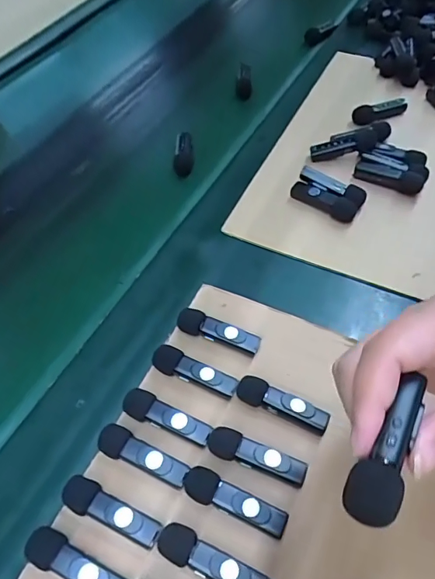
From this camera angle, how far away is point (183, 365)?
1.062 feet

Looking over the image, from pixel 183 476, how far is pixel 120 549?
56 mm

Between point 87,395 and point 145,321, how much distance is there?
7.2cm

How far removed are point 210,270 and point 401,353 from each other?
22.3cm

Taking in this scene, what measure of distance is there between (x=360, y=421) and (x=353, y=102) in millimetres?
550

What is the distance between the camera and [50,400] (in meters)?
0.334

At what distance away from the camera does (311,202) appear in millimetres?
422

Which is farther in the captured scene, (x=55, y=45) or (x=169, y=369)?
(x=55, y=45)

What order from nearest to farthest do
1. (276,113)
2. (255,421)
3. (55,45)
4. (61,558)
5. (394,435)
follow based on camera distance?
(394,435), (61,558), (255,421), (276,113), (55,45)

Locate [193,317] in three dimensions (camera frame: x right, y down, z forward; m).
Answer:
(-0.019, 0.022, 0.345)

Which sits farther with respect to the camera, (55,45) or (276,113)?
(55,45)

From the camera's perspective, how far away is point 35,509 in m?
0.283

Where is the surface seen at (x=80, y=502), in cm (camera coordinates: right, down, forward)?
(-8.3, 12.9, 27.1)

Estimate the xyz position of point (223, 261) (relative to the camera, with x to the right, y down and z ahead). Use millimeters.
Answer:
(5, -24, 392)

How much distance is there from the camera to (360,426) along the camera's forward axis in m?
0.178

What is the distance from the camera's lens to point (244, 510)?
10.41 inches

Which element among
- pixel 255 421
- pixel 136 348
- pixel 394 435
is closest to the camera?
pixel 394 435

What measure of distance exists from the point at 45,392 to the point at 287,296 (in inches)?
7.99

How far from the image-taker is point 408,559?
0.847 feet

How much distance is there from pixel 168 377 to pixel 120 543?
0.108m

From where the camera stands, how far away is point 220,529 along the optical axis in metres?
0.274

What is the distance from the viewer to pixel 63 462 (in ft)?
0.983

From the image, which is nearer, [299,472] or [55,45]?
[299,472]
